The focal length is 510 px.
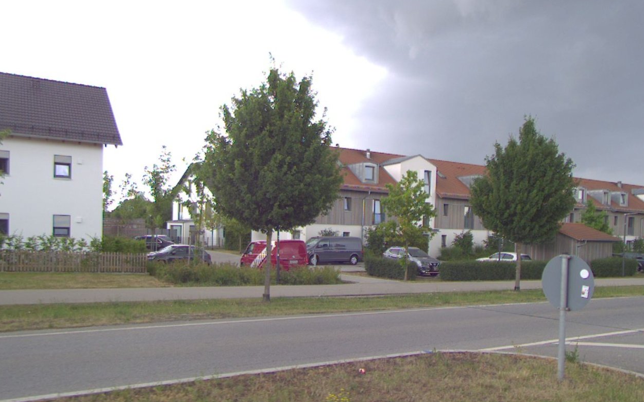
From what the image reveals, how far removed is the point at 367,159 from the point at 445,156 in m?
15.7

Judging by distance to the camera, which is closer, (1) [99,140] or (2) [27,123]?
(2) [27,123]

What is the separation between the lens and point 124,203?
133ft

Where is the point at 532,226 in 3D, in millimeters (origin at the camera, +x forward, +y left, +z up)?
(20857, -8405, -1027)

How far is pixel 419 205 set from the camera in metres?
27.2

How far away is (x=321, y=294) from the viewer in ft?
53.3

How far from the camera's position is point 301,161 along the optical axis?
46.4 ft

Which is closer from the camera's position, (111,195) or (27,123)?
(27,123)

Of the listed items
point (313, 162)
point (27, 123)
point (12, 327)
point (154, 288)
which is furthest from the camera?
point (27, 123)

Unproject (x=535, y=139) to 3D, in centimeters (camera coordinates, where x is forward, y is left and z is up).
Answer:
(2201, -884, 241)

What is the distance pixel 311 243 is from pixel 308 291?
17410 millimetres

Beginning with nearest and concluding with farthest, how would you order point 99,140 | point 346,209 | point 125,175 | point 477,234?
point 99,140
point 125,175
point 346,209
point 477,234

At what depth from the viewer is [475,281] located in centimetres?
2452

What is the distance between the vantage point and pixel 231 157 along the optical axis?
1437cm

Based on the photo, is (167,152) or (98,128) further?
(167,152)

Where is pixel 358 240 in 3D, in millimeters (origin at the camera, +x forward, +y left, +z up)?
(37399, -2686, -2782)

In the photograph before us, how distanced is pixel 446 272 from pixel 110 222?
27.2 meters

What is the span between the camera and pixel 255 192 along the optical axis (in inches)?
551

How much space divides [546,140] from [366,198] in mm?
23991

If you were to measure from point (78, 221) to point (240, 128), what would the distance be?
50.4ft

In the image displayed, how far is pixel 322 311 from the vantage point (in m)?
10.6

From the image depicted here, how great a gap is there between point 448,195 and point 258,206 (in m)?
37.9

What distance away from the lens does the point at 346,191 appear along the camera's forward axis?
142 feet
